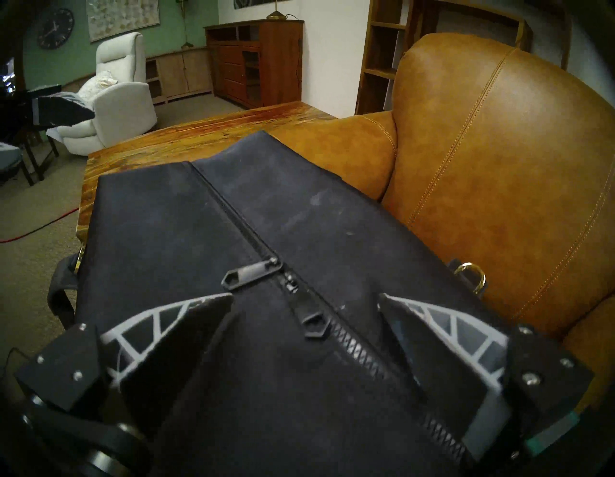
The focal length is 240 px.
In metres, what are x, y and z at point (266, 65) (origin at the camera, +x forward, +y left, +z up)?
(2.033, 0.357, 1.572)

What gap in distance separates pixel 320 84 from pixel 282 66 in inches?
15.65

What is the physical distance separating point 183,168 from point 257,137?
0.08m

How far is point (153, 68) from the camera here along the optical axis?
9.030 ft

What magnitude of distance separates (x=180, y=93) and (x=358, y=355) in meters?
4.13

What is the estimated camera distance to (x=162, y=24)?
2601 millimetres

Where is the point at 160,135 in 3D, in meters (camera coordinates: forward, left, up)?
(1.004, 0.665, 0.455)

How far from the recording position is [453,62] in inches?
16.72

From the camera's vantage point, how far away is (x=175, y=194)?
7.28 inches

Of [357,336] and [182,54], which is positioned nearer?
[357,336]

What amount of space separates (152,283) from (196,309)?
5.6cm

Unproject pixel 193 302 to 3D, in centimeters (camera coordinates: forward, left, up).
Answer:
(8.9, 4.4, -2.7)

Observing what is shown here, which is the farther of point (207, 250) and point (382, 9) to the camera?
point (382, 9)

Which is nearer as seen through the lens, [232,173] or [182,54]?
[232,173]

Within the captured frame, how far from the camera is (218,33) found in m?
2.60

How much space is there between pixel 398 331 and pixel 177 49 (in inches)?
169.79

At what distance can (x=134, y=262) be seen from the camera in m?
0.13

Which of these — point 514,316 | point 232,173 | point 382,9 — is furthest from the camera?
point 382,9

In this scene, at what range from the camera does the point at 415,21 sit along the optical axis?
1.03m

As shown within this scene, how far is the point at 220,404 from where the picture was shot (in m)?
0.08

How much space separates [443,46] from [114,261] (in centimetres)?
70.4

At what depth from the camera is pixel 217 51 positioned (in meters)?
2.61

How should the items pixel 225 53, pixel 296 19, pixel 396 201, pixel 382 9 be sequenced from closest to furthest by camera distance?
pixel 396 201, pixel 382 9, pixel 296 19, pixel 225 53
